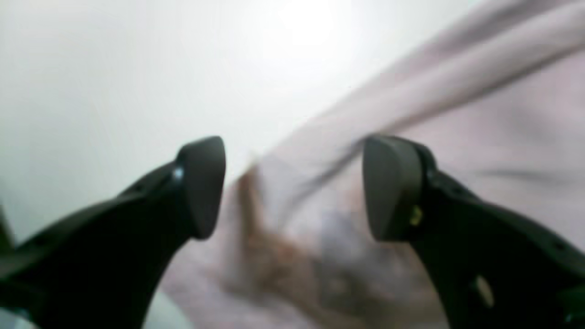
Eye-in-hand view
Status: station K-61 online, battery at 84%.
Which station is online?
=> Station K-61.
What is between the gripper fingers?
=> A fold of pale, greyish cloth.
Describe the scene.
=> Two dark gripper fingers reach in from the lower left and lower right, on either side of a crumpled, pale greyish-pink cloth. The cloth spreads across the right and lower middle of the view over a plain, whitish surface. The whole picture is soft and out of focus.
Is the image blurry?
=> Yes, quite blurry.
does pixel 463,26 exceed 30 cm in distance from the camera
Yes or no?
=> No.
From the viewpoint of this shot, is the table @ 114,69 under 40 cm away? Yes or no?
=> Yes.
